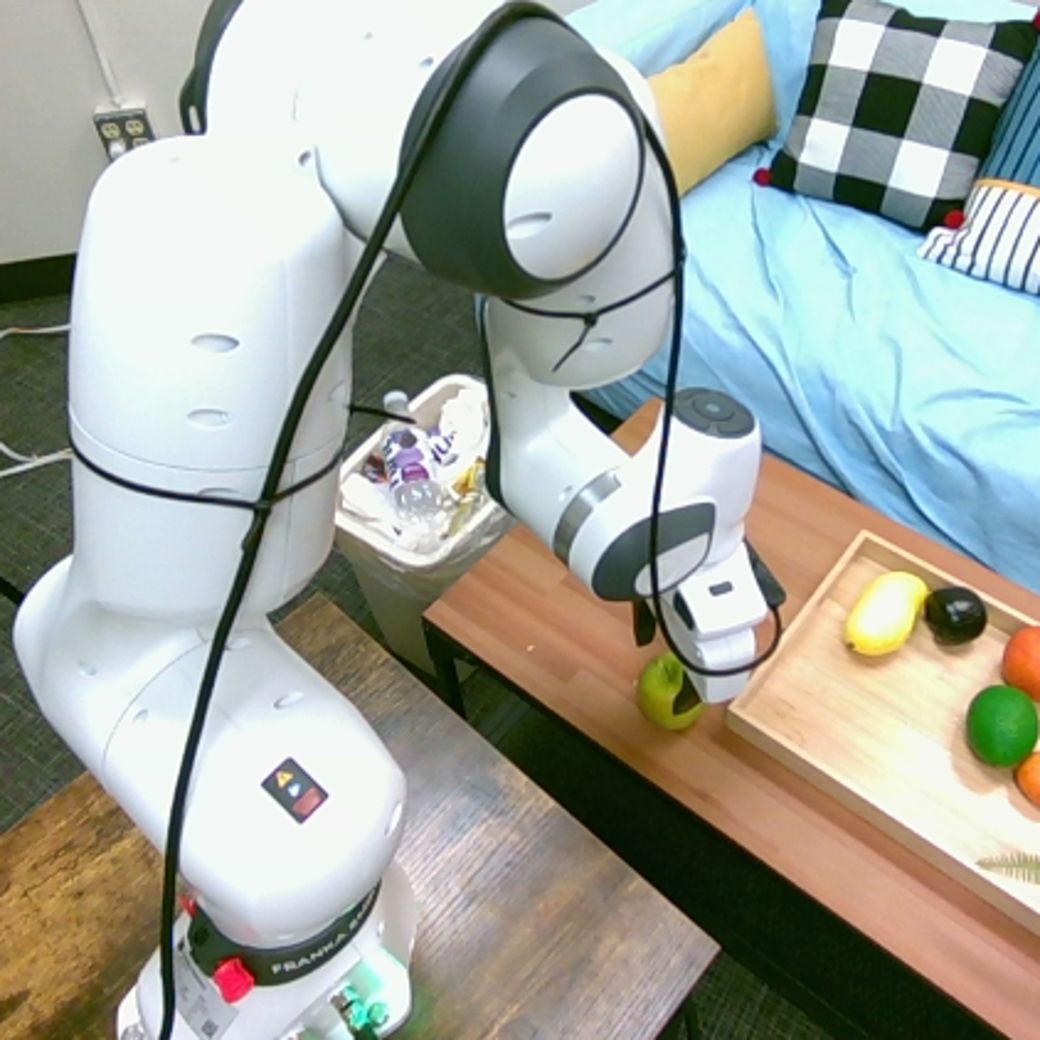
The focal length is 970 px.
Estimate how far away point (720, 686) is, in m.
0.806
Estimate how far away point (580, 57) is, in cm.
34.1
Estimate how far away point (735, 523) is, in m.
0.774
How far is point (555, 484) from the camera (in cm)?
71.9
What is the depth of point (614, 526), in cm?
68.5
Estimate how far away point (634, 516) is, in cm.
68.5
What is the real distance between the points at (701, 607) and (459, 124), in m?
0.522
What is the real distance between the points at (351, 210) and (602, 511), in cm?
34.7
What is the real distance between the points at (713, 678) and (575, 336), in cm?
39.0
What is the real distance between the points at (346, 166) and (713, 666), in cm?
54.3
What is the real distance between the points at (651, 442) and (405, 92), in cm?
40.6
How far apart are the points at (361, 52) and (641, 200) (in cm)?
16.1
